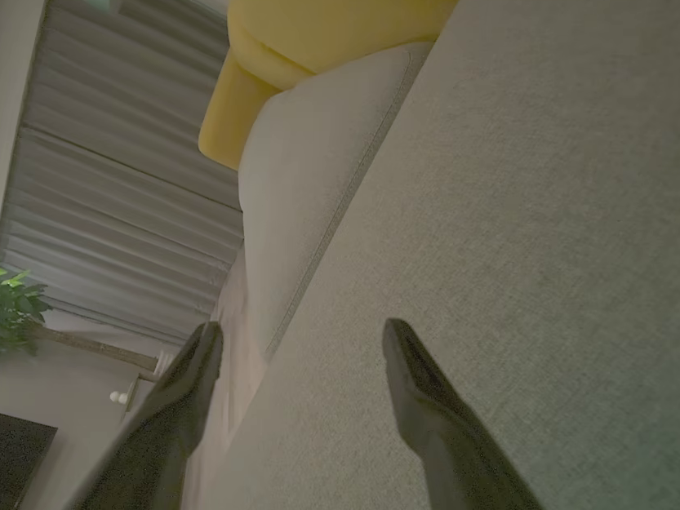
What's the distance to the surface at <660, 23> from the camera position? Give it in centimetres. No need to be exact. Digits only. 18
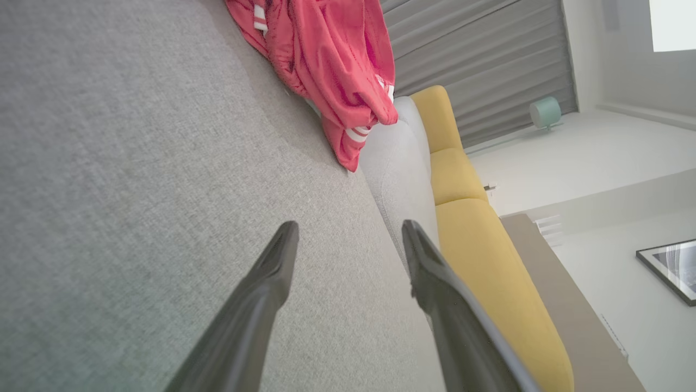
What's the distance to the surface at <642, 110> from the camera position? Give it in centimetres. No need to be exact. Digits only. 235
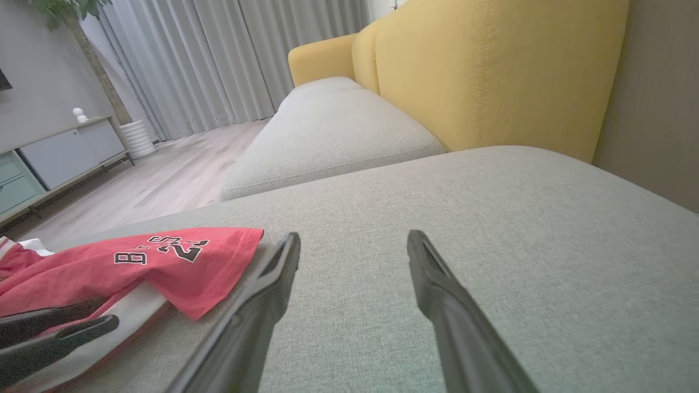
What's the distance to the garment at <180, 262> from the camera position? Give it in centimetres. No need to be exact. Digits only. 21
